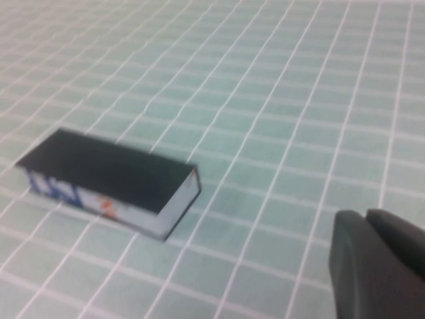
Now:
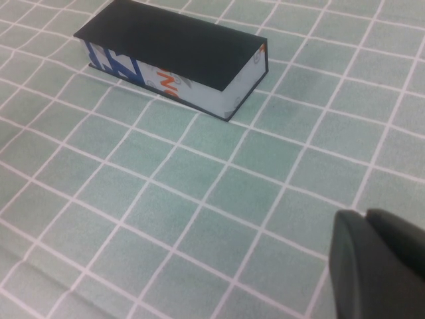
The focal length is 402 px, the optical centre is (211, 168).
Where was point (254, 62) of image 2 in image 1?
[186, 186]
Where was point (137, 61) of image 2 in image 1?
[76, 186]
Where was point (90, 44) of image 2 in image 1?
[31, 171]
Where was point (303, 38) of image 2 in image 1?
[231, 161]
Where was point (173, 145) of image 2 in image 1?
[112, 267]
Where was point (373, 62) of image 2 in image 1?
[292, 180]
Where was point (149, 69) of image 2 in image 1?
[88, 194]
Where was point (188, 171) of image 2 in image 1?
[127, 294]
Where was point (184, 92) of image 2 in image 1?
[123, 213]
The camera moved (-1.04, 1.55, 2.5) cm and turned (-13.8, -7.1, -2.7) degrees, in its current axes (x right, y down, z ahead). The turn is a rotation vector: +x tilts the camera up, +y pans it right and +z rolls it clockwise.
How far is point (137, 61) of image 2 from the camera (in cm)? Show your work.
Match in image 1: (76, 186)
Lens distortion: small
Without the rotation = (76, 186) rotated by (13.8, 7.1, 2.7) degrees = (129, 84)
Parallax in y = 84 − 61 = 23 px
Pixels from centre = 84 − 168 = -84 px
Depth = (focal length × move down − pixels from centre × move ahead) ÷ parallax = (402 × 1.55 − (-84) × 2.5) ÷ 23 = (623.1 − (-210)) ÷ 23 = 833.1 ÷ 23 = 36.2 cm
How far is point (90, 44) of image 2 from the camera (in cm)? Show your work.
Match in image 1: (31, 171)
Lens distortion: small
Without the rotation = (31, 171) rotated by (13.8, 7.1, 2.7) degrees = (86, 67)
Parallax in y = 67 − 44 = 23 px
Pixels from centre = 67 − 168 = -101 px
Depth = (focal length × move down − pixels from centre × move ahead) ÷ parallax = (402 × 1.55 − (-101) × 2.5) ÷ 23 = (623.1 − (-252.5)) ÷ 23 = 875.6 ÷ 23 = 38.1 cm
